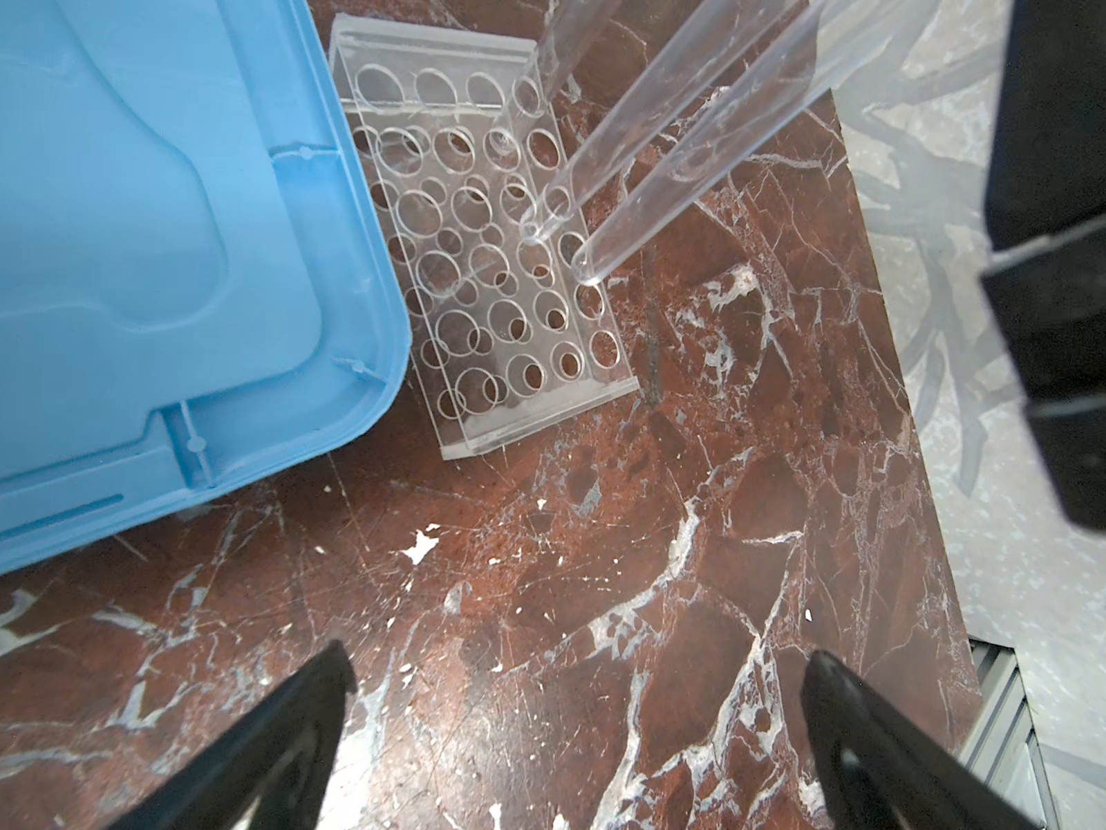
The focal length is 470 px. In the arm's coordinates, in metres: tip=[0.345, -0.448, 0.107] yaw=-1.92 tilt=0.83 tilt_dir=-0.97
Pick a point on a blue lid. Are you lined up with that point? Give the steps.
Blue lid: at (162, 324)
Going straight down, the gripper lands at: (432, 602)
Error right in the picture ≈ -0.085 m
Error up in the picture ≈ 0.082 m
Picture right, in the arm's axes = (cos(yaw), sin(yaw)) = (cos(-1.92), sin(-1.92)) = (-0.342, -0.940)
Picture up, in the arm's axes = (-sin(yaw), cos(yaw)) = (0.940, -0.342)
Move = error right × picture right + error up × picture up = -0.085 × (-0.342, -0.940) + 0.082 × (0.940, -0.342) = (0.106, 0.052) m
New position = tip + move = (0.345, -0.448) + (0.106, 0.052) = (0.451, -0.396) m
Length of the move = √(0.106² + 0.052²) = 0.118 m
Lined up (within 0.02 m)? 0.118 ≥ 0.02, so no
